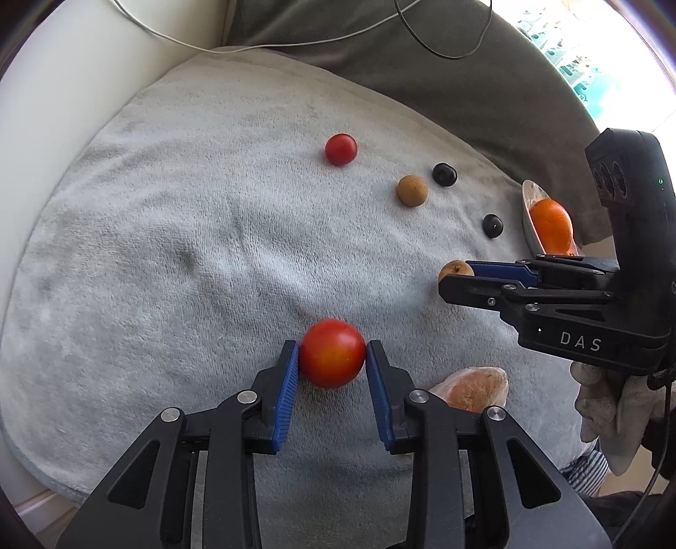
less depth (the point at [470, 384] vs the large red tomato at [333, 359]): the large red tomato at [333, 359]
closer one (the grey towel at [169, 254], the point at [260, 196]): the grey towel at [169, 254]
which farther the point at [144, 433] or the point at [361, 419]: the point at [361, 419]
